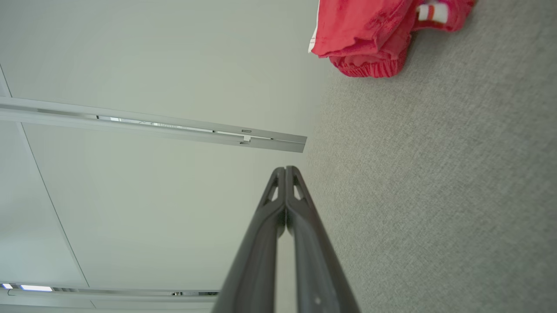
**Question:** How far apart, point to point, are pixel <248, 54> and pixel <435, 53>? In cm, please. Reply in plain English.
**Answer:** Measured in 3D, the distance from pixel <248, 54> to pixel <435, 53> is 59.7 cm.

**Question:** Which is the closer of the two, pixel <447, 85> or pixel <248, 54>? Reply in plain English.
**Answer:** Between pixel <447, 85> and pixel <248, 54>, the one closer to the camera is pixel <447, 85>.

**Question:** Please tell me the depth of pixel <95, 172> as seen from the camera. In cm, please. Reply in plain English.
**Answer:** The scene depth at pixel <95, 172> is 82.4 cm.

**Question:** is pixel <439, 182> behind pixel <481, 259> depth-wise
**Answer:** yes

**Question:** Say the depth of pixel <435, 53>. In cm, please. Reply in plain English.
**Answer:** In camera coordinates, pixel <435, 53> has a depth of 15.7 cm.

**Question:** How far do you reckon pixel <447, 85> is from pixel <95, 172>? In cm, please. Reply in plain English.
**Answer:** Taking depth into account, pixel <447, 85> and pixel <95, 172> are 107.7 cm apart.

